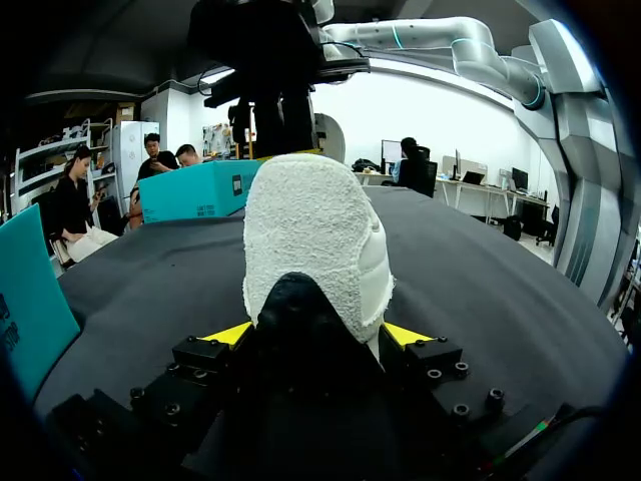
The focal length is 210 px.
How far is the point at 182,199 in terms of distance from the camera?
44.5cm

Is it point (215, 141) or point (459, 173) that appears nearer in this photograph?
point (459, 173)

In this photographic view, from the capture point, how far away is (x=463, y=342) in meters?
0.12

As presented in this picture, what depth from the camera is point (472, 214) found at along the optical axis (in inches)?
125.64

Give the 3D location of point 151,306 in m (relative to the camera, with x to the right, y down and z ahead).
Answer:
(-0.171, 0.062, 0.160)

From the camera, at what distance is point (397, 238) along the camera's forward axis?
321 millimetres

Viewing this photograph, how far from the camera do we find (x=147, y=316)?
0.14m

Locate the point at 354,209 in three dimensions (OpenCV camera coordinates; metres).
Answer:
(0.014, -0.015, 0.086)

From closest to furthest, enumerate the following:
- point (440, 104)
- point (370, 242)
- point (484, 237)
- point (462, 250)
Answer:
1. point (370, 242)
2. point (462, 250)
3. point (484, 237)
4. point (440, 104)

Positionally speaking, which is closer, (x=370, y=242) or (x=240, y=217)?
(x=370, y=242)

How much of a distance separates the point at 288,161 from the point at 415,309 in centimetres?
15.4

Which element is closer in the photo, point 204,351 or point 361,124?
point 204,351

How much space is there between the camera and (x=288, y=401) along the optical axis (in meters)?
0.09

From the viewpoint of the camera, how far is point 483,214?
124.57 inches

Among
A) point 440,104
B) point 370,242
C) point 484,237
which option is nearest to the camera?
point 370,242

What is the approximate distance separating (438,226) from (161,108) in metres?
3.93

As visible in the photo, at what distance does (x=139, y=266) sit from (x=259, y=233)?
0.29m

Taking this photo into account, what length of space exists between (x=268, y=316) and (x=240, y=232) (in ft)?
1.03

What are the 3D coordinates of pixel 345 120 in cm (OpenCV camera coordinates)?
(39.8, -189.8, 280.5)

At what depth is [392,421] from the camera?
0.252 ft

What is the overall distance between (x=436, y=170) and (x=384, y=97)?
164.5 cm

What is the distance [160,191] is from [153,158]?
2.15 m

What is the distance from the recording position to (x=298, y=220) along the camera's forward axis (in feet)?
0.28
